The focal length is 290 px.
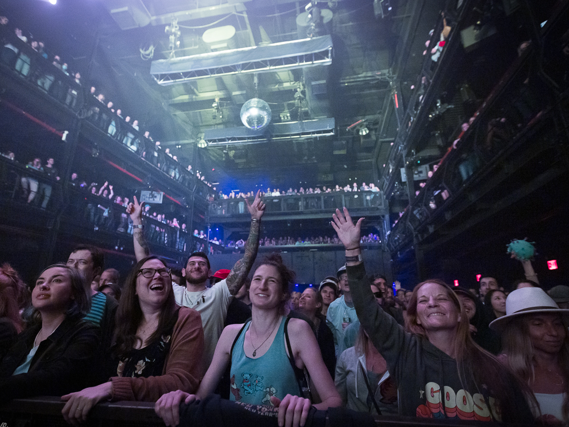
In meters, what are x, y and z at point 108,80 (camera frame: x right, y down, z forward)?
(-8.53, -6.41, 13.80)

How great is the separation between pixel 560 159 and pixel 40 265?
12.0 m

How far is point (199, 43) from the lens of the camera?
1266 cm

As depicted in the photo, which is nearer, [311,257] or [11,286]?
[11,286]

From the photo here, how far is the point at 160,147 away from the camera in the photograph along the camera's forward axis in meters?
15.1

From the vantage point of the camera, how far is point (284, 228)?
19.8m

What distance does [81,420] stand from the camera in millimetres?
1141

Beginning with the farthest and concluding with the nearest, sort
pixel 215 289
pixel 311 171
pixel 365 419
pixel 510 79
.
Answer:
1. pixel 311 171
2. pixel 510 79
3. pixel 215 289
4. pixel 365 419

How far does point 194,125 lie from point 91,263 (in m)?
17.8

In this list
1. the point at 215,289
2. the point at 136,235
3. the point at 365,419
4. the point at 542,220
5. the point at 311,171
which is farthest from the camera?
the point at 311,171

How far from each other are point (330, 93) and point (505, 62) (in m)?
8.83

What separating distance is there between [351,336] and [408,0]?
11826 millimetres

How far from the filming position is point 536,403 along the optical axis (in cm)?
148

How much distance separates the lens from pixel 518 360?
1742 millimetres

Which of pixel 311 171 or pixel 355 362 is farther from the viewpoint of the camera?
pixel 311 171

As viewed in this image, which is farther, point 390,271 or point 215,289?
point 390,271

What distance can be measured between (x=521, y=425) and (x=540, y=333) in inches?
41.5

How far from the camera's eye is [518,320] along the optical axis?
6.16 feet

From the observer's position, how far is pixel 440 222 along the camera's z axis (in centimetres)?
804

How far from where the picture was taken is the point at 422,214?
928 centimetres

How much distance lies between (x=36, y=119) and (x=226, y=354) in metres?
11.8

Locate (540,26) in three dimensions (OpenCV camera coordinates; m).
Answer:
(3.47, -2.53, 4.08)

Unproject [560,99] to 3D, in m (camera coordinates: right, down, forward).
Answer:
(3.34, -1.38, 3.65)
